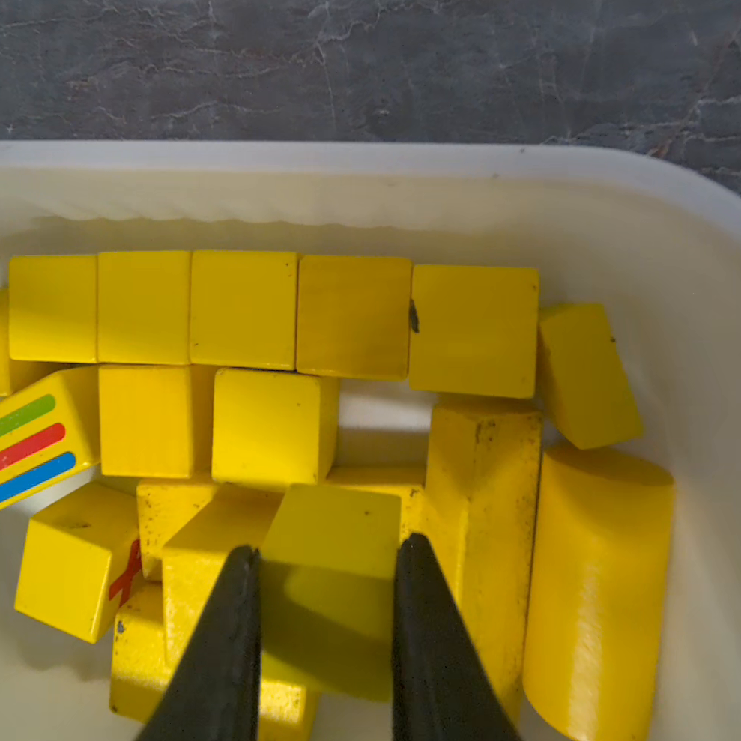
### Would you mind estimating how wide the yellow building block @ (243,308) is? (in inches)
approximately 1.2 in

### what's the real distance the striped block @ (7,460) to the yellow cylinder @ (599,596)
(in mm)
approximately 167 mm

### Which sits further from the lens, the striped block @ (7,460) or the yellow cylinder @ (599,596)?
the striped block

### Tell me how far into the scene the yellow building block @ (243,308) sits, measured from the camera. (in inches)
approximately 5.5 in

